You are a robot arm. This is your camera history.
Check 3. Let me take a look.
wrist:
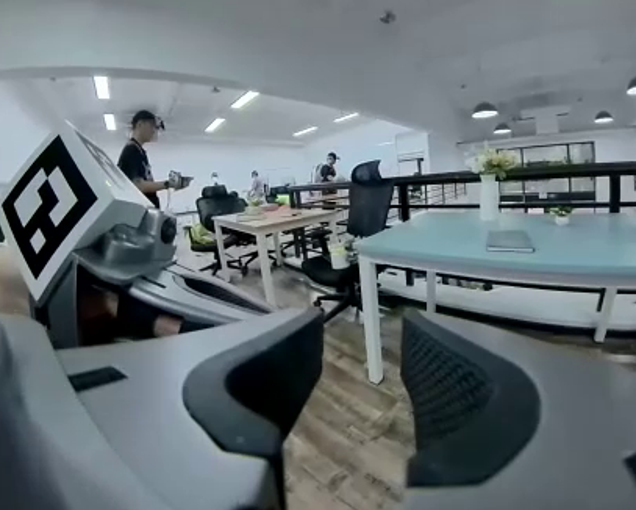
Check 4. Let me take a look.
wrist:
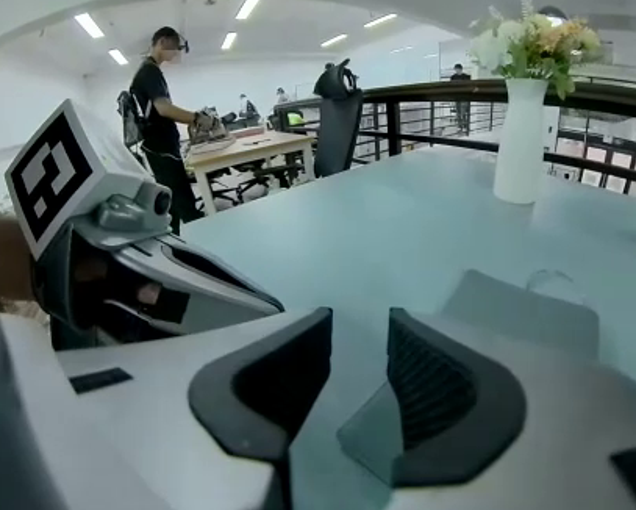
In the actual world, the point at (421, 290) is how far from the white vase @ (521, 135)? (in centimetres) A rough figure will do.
34

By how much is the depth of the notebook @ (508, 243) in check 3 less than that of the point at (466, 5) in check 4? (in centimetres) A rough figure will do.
123

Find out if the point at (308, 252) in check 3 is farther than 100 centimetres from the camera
yes

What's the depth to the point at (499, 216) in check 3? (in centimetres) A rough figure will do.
102

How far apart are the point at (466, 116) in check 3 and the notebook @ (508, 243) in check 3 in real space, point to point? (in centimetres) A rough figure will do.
651

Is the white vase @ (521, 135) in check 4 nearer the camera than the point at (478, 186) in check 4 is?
yes

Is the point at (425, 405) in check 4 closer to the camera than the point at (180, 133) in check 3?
yes

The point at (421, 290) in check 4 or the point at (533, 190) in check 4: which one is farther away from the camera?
point at (533, 190) in check 4

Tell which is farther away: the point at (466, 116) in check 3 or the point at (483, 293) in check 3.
point at (466, 116) in check 3

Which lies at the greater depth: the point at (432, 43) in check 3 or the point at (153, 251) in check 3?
point at (432, 43) in check 3

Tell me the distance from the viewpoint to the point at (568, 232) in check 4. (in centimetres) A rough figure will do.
25

